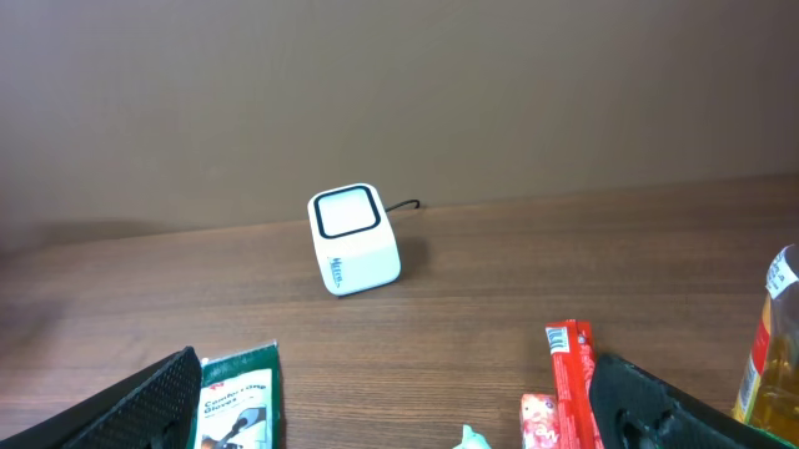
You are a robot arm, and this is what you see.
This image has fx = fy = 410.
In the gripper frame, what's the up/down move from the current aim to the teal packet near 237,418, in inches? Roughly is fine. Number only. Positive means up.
-8

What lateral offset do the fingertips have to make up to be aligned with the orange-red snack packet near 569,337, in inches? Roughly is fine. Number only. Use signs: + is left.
-5

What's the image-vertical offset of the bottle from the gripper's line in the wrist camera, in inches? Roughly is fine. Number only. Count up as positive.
-3

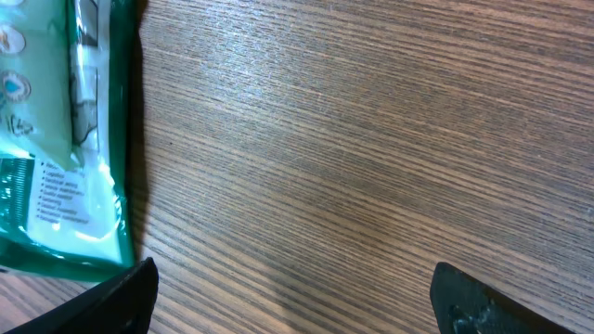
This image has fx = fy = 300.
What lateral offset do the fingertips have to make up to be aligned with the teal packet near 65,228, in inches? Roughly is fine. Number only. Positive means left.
5

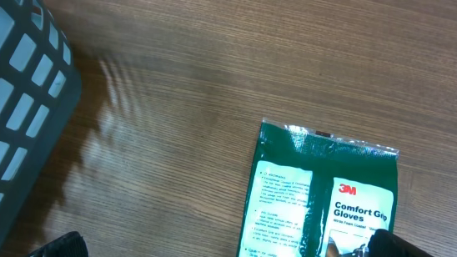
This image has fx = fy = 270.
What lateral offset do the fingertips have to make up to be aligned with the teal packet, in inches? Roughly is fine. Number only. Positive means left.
-3

